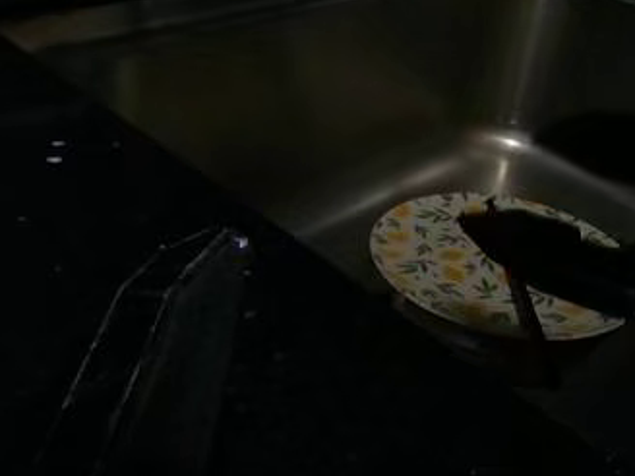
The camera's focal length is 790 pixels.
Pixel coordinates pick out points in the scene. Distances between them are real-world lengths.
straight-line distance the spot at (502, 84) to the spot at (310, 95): 0.225 m
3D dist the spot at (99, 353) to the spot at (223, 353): 0.023 m
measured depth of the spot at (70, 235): 0.266 m
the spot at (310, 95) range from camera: 0.595 m
